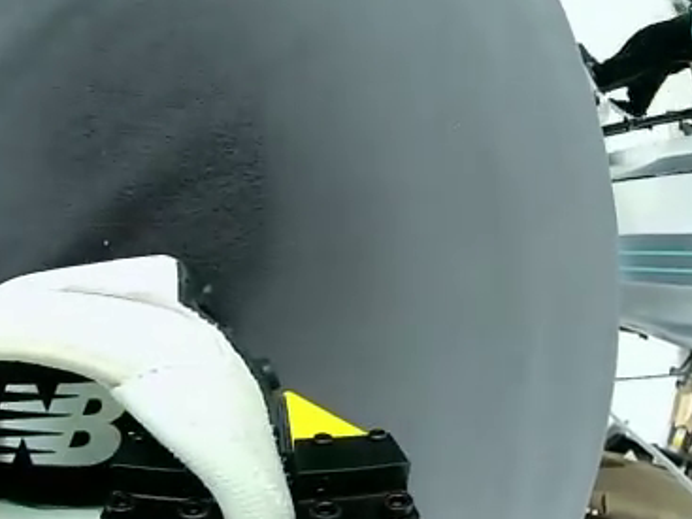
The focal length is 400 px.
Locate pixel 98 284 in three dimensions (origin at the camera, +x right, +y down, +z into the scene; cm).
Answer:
(-7.5, 0.8, 10.6)

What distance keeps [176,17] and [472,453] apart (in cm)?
29.5

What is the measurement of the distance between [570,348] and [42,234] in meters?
0.335

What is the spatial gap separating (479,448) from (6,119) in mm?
317

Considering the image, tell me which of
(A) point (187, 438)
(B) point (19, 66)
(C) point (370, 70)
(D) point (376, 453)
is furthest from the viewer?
(C) point (370, 70)

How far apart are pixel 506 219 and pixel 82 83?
235 millimetres

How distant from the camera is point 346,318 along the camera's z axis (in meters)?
0.184

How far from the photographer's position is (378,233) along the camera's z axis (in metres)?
0.190

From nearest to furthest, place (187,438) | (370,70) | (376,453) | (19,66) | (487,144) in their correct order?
1. (187,438)
2. (376,453)
3. (19,66)
4. (370,70)
5. (487,144)

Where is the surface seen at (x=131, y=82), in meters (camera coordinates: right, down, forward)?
(-0.089, -0.077, 0.140)

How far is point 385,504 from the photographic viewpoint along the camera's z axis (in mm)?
73

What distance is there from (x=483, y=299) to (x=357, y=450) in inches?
6.06

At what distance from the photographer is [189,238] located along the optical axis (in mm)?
154

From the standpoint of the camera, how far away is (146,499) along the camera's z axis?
66 millimetres

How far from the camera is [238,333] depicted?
16.4cm

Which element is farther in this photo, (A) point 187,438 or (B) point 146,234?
(B) point 146,234

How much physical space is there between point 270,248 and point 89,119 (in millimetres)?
97

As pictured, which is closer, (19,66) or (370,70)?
(19,66)

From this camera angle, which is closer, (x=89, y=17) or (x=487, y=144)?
(x=89, y=17)

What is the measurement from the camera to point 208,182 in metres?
0.156

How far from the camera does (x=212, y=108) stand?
15.5cm

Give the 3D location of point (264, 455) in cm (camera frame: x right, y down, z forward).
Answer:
(-1.4, 3.9, 7.1)

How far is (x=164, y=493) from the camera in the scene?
70mm
